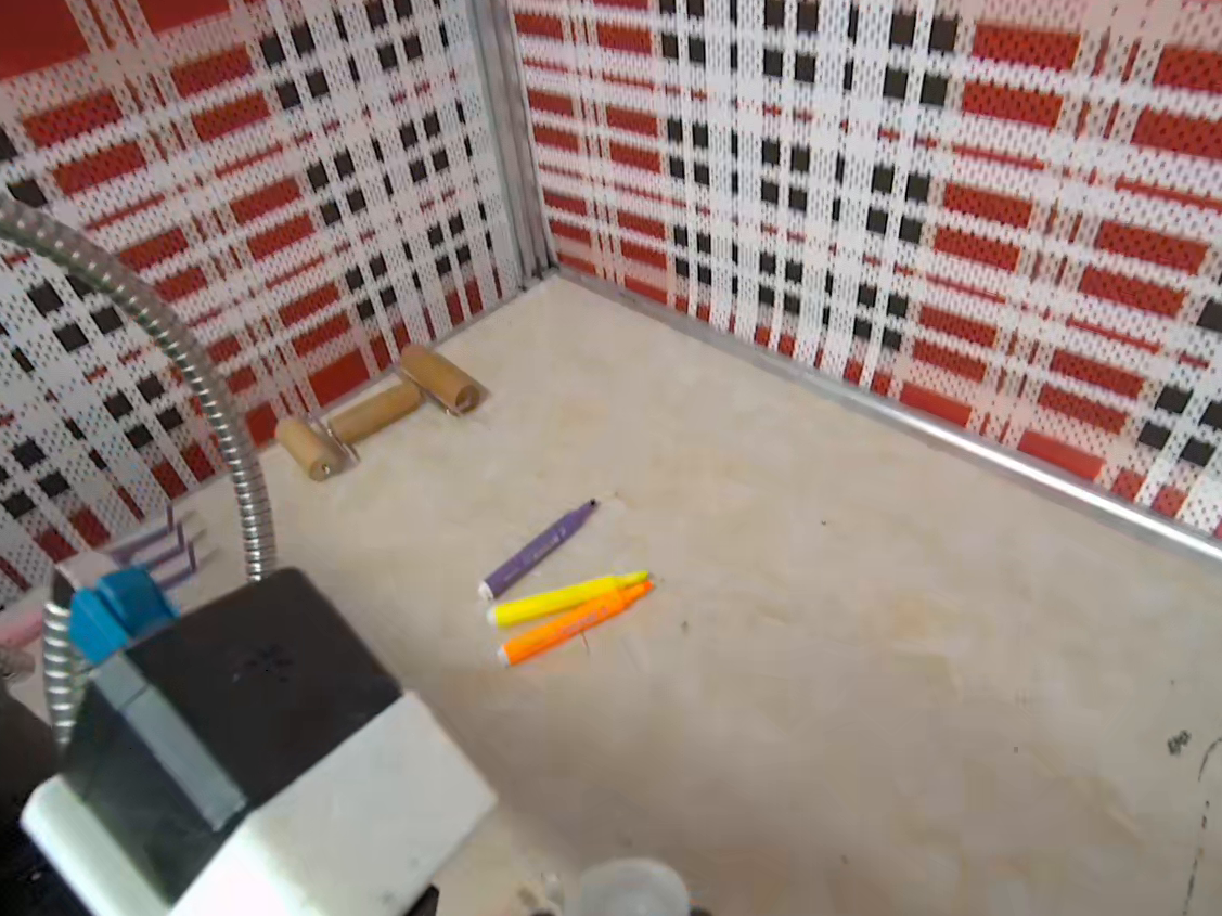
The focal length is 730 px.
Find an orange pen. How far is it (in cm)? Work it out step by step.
Pixel: (604, 607)
Edge pixels: (501, 658), (654, 583)
Size in pixels = √((654 − 501)² + (658 − 583)²) = 170 px
Real size ≈ 12.5 cm
Depth = focal length × real size / size in pixels = 730 × 12.5 / 170 = 53.7 cm
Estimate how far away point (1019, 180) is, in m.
0.53
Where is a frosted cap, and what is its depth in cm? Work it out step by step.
Pixel: (632, 892)
Edge pixels: (576, 912), (687, 912)
Size in pixels = 687 − 576 = 111 px
Real size ≈ 1.3 cm
Depth = focal length × real size / size in pixels = 730 × 1.3 / 111 = 8.5 cm
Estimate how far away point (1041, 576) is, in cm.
53.6
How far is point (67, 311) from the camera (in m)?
0.60
